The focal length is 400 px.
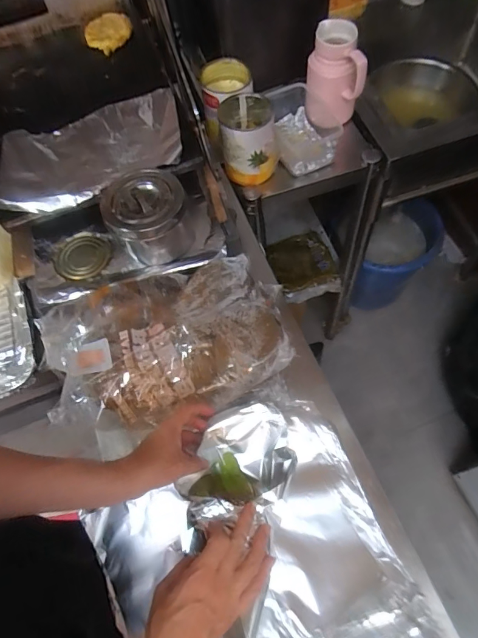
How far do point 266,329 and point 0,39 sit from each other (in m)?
0.715

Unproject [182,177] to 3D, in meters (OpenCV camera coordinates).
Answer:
(-0.090, -0.228, 0.703)

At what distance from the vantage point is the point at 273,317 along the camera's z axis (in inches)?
21.59

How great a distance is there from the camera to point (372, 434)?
127.1cm

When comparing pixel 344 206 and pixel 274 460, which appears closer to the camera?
pixel 274 460

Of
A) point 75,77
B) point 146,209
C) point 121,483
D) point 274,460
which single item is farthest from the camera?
point 75,77

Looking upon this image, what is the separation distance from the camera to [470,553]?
1.080 metres

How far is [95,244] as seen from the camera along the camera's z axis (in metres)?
0.682

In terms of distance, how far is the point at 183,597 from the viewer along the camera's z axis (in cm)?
36.2

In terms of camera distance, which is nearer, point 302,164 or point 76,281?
point 76,281

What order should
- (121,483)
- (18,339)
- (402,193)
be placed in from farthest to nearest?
1. (402,193)
2. (18,339)
3. (121,483)

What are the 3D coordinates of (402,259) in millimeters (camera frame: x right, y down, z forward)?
(517, -183, 1268)

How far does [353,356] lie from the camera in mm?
1416

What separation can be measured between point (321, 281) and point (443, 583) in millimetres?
950

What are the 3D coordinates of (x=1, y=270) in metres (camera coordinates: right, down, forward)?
(-0.398, -0.077, 0.724)

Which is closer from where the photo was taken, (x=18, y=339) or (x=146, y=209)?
(x=146, y=209)

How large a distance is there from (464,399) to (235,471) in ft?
2.926

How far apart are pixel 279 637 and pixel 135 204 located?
1.939 feet

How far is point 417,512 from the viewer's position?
3.738ft

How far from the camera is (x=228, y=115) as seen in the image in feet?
2.565

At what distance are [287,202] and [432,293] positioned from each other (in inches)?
26.47

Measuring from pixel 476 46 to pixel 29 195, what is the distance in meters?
1.148

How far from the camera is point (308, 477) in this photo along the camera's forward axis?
52.8 centimetres
